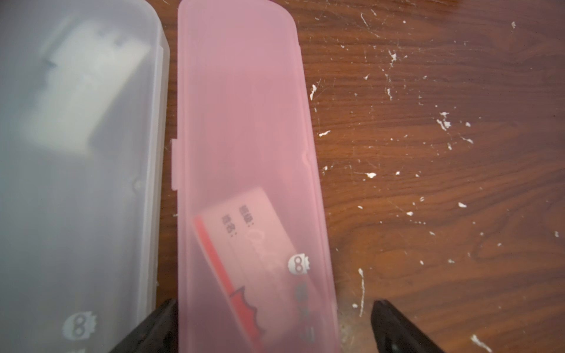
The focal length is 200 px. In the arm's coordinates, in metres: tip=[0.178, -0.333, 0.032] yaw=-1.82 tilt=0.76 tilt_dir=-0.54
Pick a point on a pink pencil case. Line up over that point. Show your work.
Pink pencil case: at (244, 55)
Where the gripper would land: (274, 295)
Offset right in the picture ≈ -0.024 m
Offset up in the picture ≈ 0.134 m
Picture right, in the arm's axes = (cos(yaw), sin(yaw)) = (cos(-1.82), sin(-1.82)) = (-0.247, -0.969)
Picture up, in the arm's axes = (-sin(yaw), cos(yaw)) = (0.969, -0.247)
Move = offset right × picture right + offset up × picture up = -0.024 × (-0.247, -0.969) + 0.134 × (0.969, -0.247) = (0.136, -0.010) m
Target = tip + move = (0.178, -0.333) + (0.136, -0.010) = (0.314, -0.343) m
Distance to move = √(0.136² + (-0.010)²) = 0.136 m
Already lined up (within 0.02 m)? 0.136 ≥ 0.02, so no
